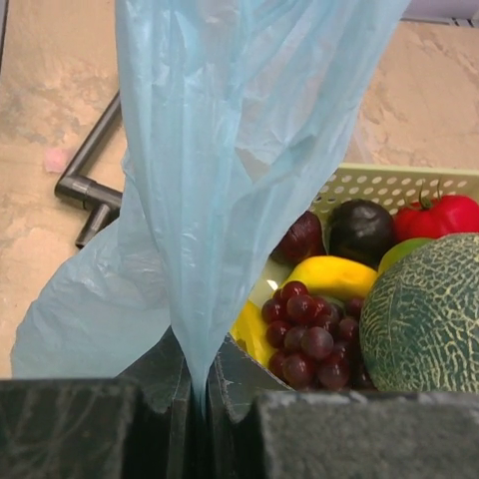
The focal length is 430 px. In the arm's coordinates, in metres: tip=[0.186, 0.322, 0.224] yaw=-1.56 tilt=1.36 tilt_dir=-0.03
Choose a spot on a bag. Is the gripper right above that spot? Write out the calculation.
Bag: at (248, 130)
Where the gripper would land: (199, 321)
Gap right in the image: about -0.004 m
Gap up in the image: about 0.014 m
Image right, in the arm's axes = (cos(yaw), sin(yaw)) = (cos(-1.56), sin(-1.56)) = (0.011, -1.000)
Image up, in the arm's axes = (-sin(yaw), cos(yaw)) = (1.000, 0.011)
Move = gap right * image right + gap up * image up = -0.004 * (0.011, -1.000) + 0.014 * (1.000, 0.011) = (0.014, 0.004) m
Goal = tip + move = (0.186, 0.322) + (0.014, 0.004) = (0.200, 0.326) m
Distance to move = sqrt(0.014^2 + 0.004^2) = 0.015 m
Lined up (within 0.02 m)? 0.015 < 0.02, so yes
